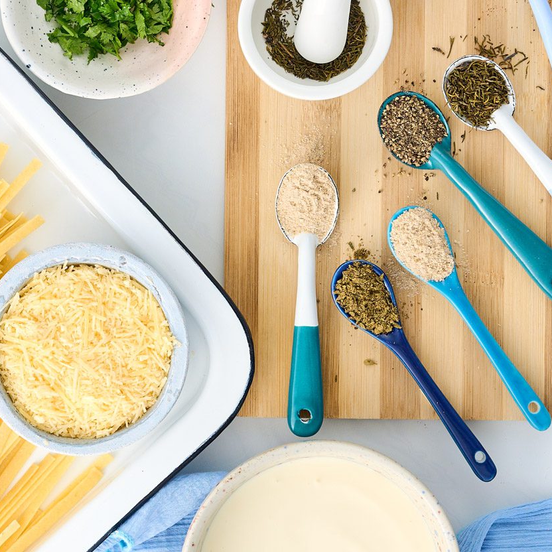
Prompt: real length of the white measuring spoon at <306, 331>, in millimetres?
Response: roughly 123 millimetres

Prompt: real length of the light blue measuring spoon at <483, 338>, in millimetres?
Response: roughly 122 millimetres

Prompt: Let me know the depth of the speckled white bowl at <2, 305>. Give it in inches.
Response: roughly 14.4 inches

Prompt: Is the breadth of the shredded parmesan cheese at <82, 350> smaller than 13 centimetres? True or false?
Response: true

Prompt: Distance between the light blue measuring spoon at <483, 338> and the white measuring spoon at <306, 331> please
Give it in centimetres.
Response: roughly 8.3 centimetres

